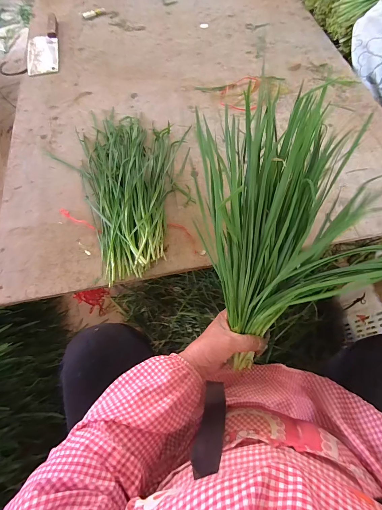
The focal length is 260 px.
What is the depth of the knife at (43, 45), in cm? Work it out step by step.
Edges: (49, 13), (49, 74)
Physical size across the line of sight ~ 18.2 cm
Size in pixels = 74 - 13 = 61 px
Distance from the camera = focal length * physical size / size in pixels = 260 * 18.2 / 61 = 77.6 cm
